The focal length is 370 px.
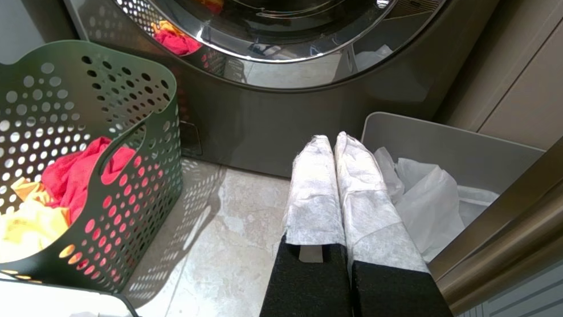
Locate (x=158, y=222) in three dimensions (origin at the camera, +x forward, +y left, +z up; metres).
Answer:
(0.769, 0.248, -0.129)

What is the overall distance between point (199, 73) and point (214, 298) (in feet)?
1.390

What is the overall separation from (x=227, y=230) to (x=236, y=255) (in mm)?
60

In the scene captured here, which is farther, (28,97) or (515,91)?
(28,97)

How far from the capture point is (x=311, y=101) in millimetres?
663

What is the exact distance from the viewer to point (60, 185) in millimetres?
691

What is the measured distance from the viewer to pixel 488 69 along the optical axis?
0.551m

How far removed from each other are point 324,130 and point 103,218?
1.332 feet

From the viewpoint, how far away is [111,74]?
2.324ft

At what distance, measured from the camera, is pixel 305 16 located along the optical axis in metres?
0.537

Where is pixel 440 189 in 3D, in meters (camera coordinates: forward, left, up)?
(0.628, -0.277, -0.052)

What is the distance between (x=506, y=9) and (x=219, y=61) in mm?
432

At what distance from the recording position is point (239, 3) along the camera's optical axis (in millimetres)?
541

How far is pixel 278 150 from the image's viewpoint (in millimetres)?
795

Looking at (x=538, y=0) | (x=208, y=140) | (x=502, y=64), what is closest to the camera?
(x=538, y=0)

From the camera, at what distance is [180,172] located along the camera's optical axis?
77.3 cm

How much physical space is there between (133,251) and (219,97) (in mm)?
322

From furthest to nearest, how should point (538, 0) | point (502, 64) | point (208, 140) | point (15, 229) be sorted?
1. point (208, 140)
2. point (15, 229)
3. point (502, 64)
4. point (538, 0)

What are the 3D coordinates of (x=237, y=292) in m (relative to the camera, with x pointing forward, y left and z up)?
(0.731, 0.084, -0.262)

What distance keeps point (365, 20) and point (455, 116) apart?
0.258 metres

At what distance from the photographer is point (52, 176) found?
0.704 m

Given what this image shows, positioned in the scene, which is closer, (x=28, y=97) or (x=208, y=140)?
(x=28, y=97)
